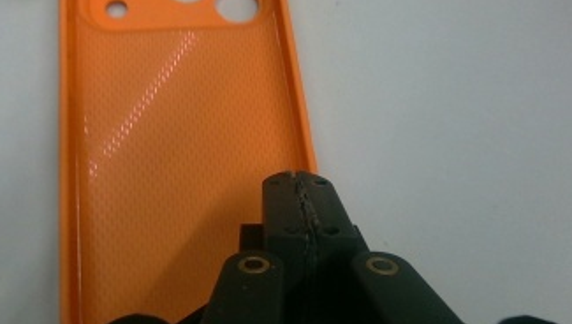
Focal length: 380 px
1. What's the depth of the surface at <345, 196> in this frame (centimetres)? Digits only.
13.0
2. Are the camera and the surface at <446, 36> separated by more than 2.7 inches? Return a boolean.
True
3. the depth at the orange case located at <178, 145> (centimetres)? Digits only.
12.3
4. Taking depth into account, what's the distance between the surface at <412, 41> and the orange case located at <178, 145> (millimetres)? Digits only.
101
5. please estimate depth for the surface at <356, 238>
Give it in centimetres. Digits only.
7.7
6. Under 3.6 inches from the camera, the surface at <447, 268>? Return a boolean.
False
